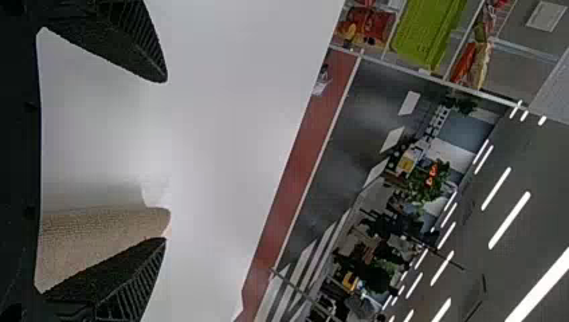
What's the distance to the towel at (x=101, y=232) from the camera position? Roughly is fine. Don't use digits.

twenty-five centimetres

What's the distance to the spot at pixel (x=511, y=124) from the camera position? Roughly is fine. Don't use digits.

eight hundred forty-four centimetres

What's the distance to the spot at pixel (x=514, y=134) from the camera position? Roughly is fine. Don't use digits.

seven hundred sixty centimetres

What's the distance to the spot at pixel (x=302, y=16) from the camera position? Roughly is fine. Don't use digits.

thirty-nine centimetres

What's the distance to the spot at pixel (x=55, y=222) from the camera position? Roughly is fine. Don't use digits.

twenty-two centimetres

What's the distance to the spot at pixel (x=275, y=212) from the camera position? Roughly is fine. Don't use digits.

two hundred ninety-two centimetres

